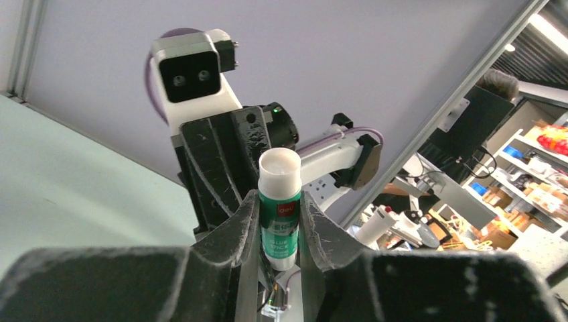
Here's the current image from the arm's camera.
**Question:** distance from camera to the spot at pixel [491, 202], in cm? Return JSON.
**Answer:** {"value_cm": 377}

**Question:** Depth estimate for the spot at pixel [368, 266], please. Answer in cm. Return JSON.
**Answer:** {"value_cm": 4}

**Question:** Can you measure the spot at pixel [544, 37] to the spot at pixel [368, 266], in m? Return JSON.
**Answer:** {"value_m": 4.49}

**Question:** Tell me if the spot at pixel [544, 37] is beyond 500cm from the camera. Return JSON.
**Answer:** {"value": false}

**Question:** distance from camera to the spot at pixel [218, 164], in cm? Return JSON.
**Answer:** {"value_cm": 20}

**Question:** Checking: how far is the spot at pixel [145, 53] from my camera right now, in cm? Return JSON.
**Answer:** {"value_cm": 76}

